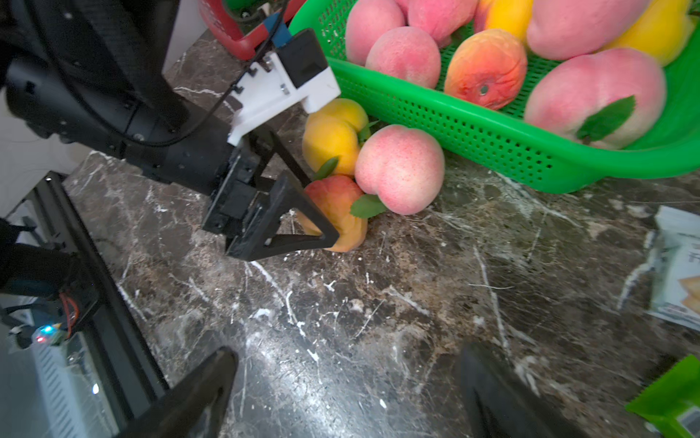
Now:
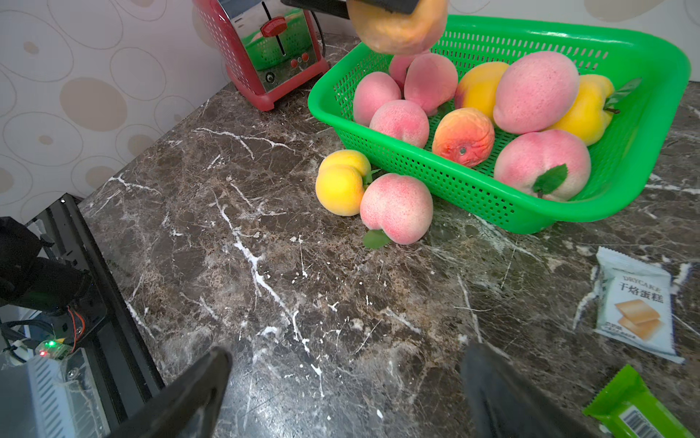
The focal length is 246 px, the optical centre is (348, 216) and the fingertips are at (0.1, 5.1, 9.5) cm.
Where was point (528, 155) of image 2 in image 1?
[576, 87]
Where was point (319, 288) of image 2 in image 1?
[313, 265]
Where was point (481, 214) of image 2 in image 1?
[505, 171]
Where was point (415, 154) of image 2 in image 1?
[422, 97]
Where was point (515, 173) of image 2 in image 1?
[555, 114]
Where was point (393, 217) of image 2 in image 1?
[390, 182]
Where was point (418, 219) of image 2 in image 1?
[420, 187]
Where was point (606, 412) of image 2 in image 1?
[659, 411]
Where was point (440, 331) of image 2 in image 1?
[452, 313]
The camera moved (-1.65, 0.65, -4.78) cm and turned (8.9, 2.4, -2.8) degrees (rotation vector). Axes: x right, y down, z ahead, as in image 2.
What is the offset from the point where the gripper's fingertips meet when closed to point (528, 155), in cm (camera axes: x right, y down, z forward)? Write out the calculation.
Match in image 1: (576, 87)
Lens distortion: small, but non-square pixels can throw off triangulation
Estimated depth: about 25.3 cm
Right of the camera: about 18.6 cm
Down from the camera: about -5.9 cm
Offset = (right, down, depth) - fingertips = (18.6, -5.9, 25.3) - (0.1, 5.1, 9.5) = (18.5, -11.0, 15.8) cm
Between the fingers? no
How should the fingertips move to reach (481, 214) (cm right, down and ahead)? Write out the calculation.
Match in image 1: (505, 171)
Lens distortion: small
With the camera's turn undone = (505, 171) rotated by (-8.9, -2.4, 2.8) degrees = (490, 217)
Parallax in x = 490 - 481 = 9 px, too small to triangulate
Estimated depth: about 29.0 cm
Right of the camera = (x - centre x) * depth / focal length = (481 - 348) * 29.0 / 246 = 15.7 cm
Down from the camera = (y - centre y) * depth / focal length = (214 - 216) * 29.0 / 246 = -0.2 cm
Offset = (right, down, depth) - fingertips = (15.7, -0.2, 29.0) - (0.1, 5.1, 9.5) = (15.6, -5.3, 19.5) cm
Between the fingers? no
